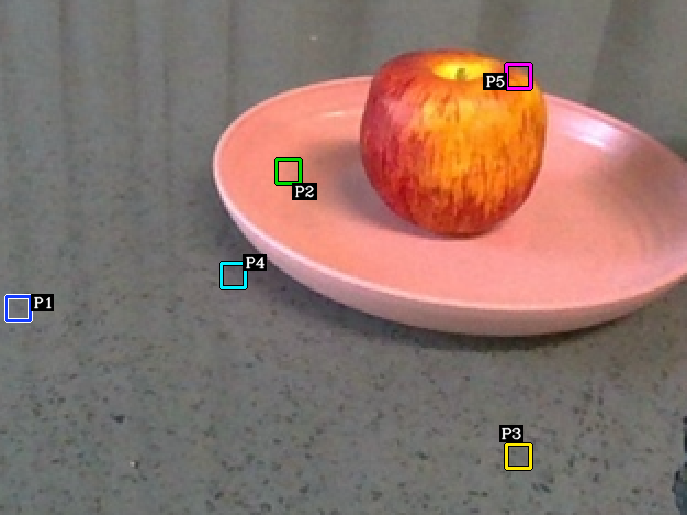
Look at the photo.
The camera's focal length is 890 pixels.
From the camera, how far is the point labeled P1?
Roughly 304 mm.
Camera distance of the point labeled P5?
I'd say 345 mm.
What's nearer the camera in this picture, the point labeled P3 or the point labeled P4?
The point labeled P3 is nearer the lens.
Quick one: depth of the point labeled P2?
That's 390 mm.
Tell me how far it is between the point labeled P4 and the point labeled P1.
Just about 80 mm.
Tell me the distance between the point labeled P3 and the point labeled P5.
Estimated: 151 mm.
